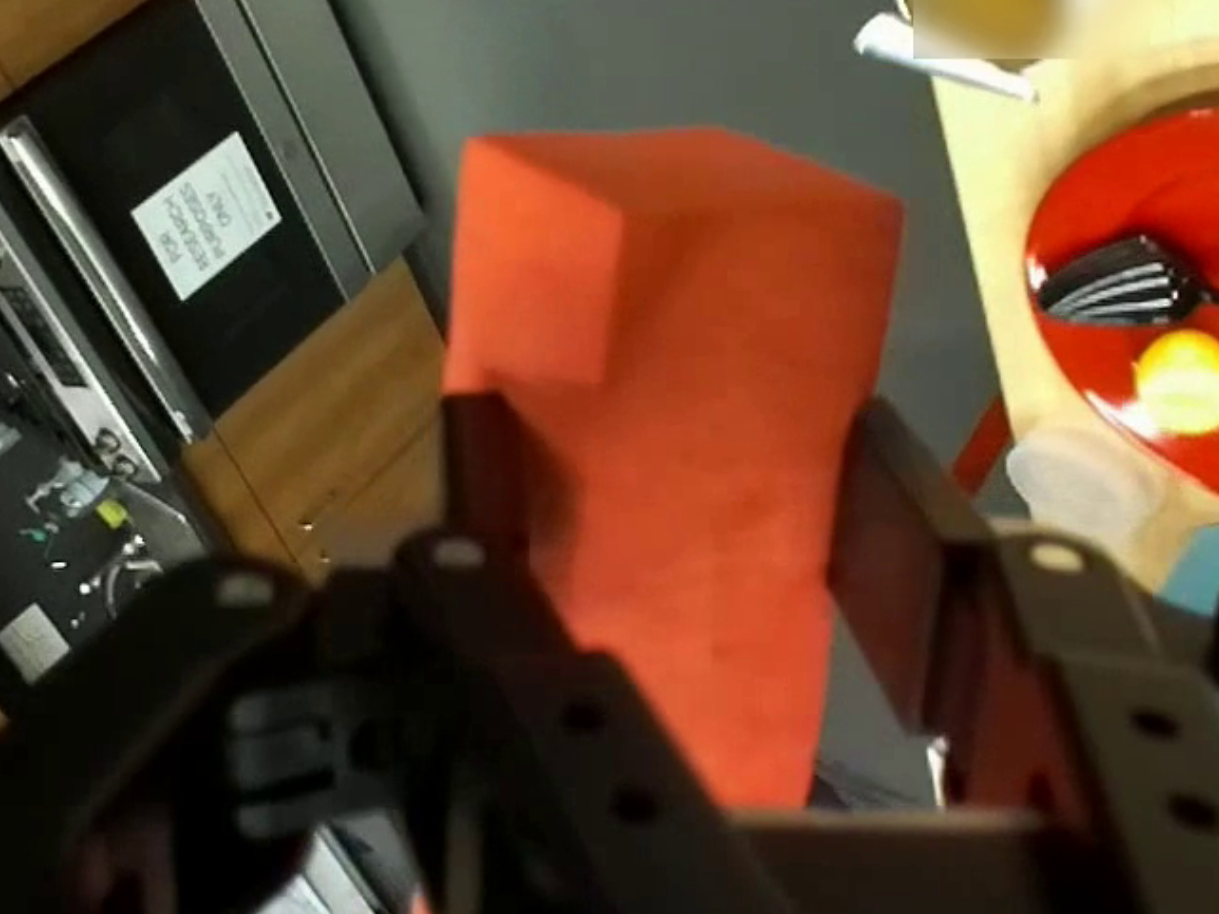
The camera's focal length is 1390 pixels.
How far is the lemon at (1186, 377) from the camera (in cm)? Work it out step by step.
Actual span ≈ 5.6 cm
Opposite edges: (1186, 329), (1186, 434)
Span in the image = 434 - 329 = 105 px
Depth = focal length × actual span / span in the image = 1390 × 5.6 / 105 = 74.1 cm
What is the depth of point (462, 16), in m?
2.679
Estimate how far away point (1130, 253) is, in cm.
68.7
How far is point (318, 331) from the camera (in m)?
3.105
